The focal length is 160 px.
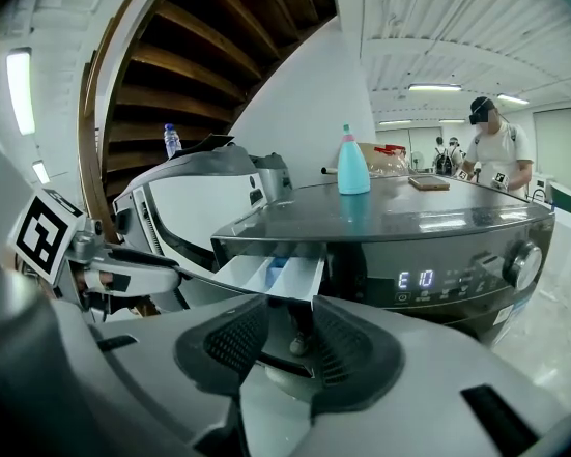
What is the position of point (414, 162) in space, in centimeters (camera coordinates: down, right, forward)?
(-235.2, 464.6, 431.9)

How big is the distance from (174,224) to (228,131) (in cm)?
155.6

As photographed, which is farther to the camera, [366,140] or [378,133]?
[378,133]

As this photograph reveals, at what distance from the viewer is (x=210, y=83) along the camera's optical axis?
0.896m

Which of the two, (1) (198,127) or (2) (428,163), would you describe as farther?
(2) (428,163)

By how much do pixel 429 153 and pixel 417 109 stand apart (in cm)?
204.2

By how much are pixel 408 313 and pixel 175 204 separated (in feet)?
2.015

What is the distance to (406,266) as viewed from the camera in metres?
0.138

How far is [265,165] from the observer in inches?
44.79

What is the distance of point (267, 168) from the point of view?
1134mm

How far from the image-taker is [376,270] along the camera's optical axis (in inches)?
5.96

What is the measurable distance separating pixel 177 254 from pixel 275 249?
0.470m

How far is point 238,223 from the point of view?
300 mm

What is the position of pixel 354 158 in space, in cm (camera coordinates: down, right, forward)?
(-16.8, 16.6, 33.0)

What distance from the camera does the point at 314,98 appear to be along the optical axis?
1.231 meters

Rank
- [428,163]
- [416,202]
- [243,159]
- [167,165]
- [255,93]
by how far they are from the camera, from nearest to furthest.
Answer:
[416,202] → [167,165] → [243,159] → [255,93] → [428,163]

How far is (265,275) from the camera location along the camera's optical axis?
19.0 cm

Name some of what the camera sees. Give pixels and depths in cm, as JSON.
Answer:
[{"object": "drawer", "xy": [269, 272], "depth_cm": 19.3}]
